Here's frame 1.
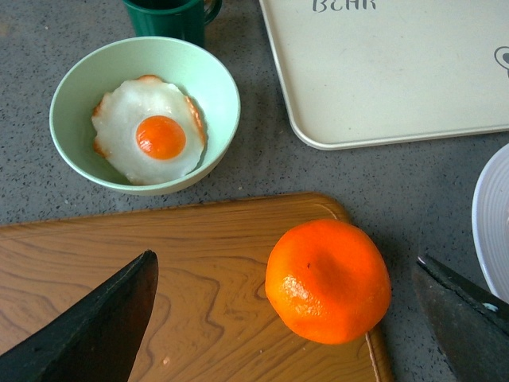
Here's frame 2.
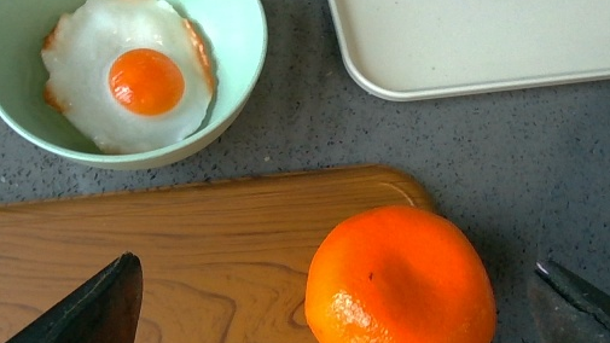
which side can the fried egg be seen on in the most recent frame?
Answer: Left.
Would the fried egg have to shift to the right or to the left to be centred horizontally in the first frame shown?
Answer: Right.
